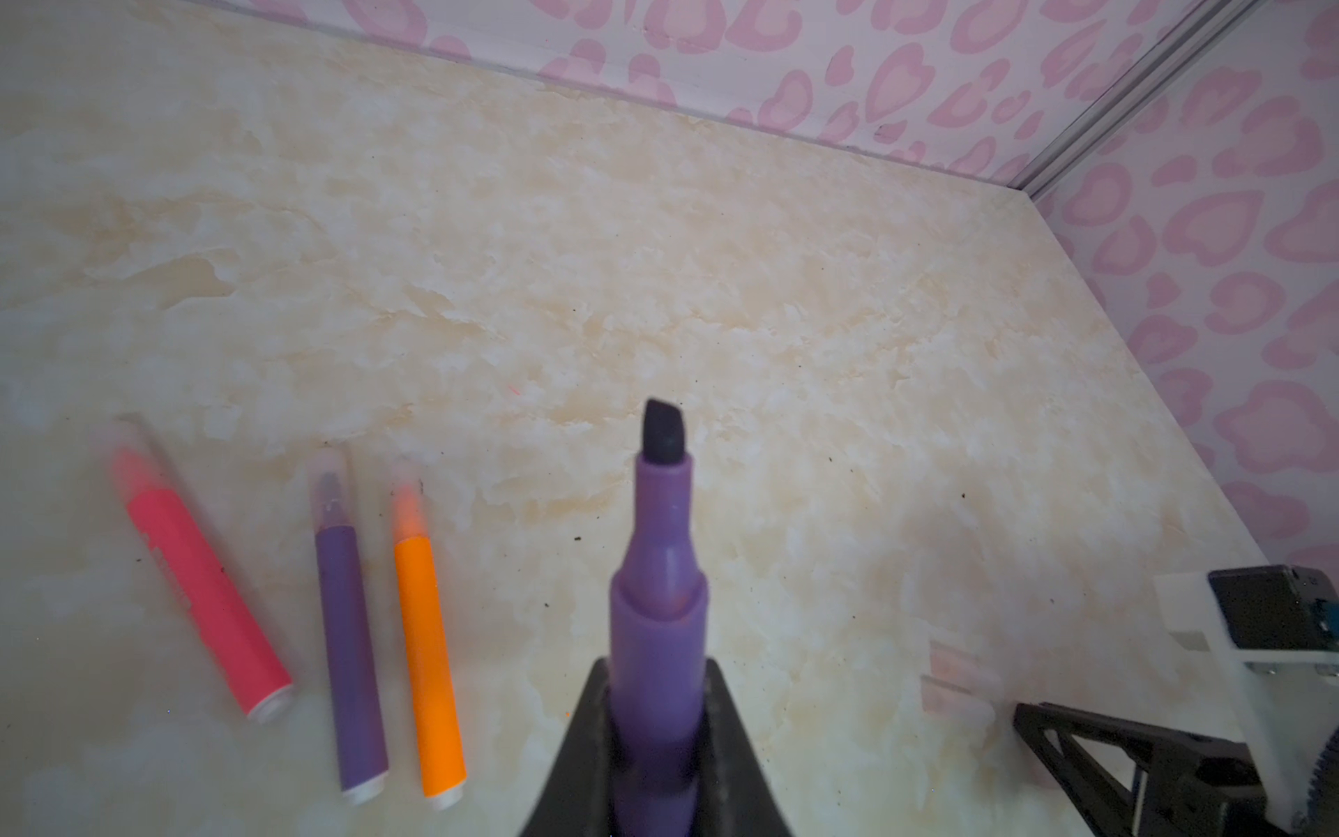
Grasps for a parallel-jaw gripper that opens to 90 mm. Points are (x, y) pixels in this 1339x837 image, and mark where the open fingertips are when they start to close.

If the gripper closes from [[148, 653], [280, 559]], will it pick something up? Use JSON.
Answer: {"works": true}

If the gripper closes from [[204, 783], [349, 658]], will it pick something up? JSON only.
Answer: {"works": false, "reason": "off_balance"}

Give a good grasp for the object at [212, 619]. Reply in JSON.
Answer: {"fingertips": [[144, 604], [251, 539]]}

